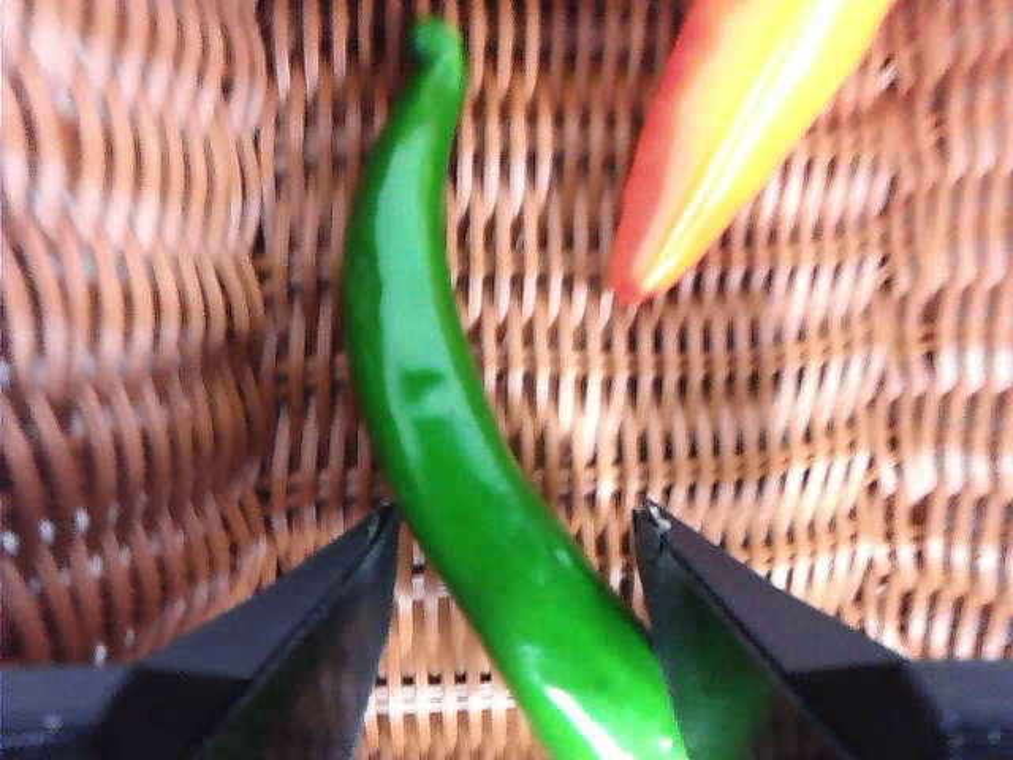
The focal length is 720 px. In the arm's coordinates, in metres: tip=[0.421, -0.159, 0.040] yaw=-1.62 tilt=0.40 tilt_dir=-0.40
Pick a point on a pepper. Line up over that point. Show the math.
Pepper: at (461, 459)
Where the gripper would land: (517, 526)
Error right in the image ≈ -0.012 m
Error up in the image ≈ 0.013 m
Image right, in the arm's axes = (cos(yaw), sin(yaw)) = (cos(-1.62), sin(-1.62)) = (-0.049, -0.999)
Image up, in the arm's axes = (-sin(yaw), cos(yaw)) = (0.999, -0.049)
Move = error right × image right + error up × image up = -0.012 × (-0.049, -0.999) + 0.013 × (0.999, -0.049) = (0.014, 0.011) m
Target = tip + move = (0.421, -0.159) + (0.014, 0.011) = (0.435, -0.148) m
Length of the move = √(0.014² + 0.011²) = 0.018 m
Lined up already (within 0.02 m)? 0.018 < 0.02, so yes
